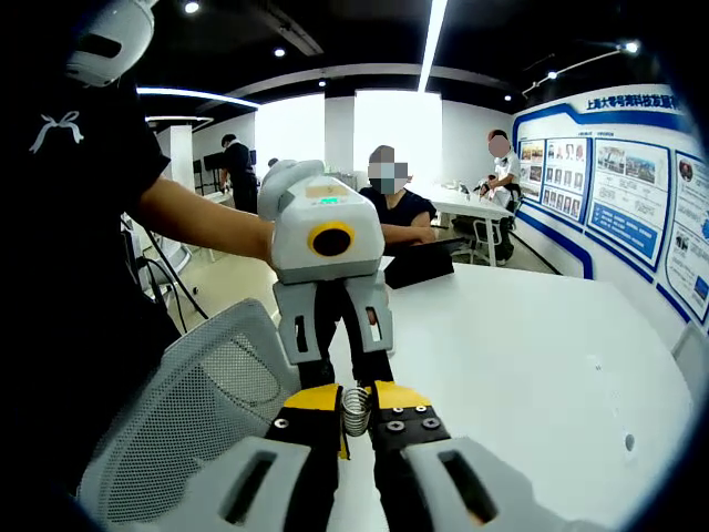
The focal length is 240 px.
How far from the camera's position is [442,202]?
6.363 ft

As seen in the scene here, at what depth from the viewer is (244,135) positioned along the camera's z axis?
14.003ft

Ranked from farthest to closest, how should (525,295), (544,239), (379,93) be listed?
(379,93) > (544,239) > (525,295)

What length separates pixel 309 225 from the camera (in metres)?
0.13

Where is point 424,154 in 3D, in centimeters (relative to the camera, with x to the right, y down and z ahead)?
(125.5, -226.5, 389.0)

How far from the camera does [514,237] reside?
11.866 feet

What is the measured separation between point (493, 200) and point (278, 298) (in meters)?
2.69

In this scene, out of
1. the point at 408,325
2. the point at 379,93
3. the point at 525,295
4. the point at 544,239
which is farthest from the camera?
the point at 379,93

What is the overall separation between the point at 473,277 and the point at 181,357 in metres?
0.71

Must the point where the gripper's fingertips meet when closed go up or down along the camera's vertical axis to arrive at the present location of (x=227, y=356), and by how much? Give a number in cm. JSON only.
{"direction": "down", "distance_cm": 3.8}

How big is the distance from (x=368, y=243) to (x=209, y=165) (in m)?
6.07

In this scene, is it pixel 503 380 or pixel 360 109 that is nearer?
pixel 503 380

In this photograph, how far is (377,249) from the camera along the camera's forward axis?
0.503 ft

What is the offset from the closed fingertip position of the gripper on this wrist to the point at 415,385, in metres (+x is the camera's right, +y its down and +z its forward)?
(0.085, 0.110, 0.201)

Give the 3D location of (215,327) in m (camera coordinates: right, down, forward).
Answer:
(-0.168, 0.063, 0.233)

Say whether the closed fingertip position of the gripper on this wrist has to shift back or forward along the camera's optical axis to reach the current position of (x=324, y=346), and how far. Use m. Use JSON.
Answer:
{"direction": "forward", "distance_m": 0.027}

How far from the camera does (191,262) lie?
8.607 feet

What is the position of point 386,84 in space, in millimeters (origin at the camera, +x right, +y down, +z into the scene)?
(527, -3630, 3370)

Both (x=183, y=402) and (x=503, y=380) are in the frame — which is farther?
(x=503, y=380)

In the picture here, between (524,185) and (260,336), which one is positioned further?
(524,185)

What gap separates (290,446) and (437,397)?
31.6 centimetres

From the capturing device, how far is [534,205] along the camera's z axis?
9.369 feet

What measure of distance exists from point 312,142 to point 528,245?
4.51 meters

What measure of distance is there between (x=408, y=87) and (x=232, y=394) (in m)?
4.94

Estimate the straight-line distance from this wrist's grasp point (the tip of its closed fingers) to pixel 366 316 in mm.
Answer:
48

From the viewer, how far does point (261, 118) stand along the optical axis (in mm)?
4098

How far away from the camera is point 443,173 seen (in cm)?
395.2
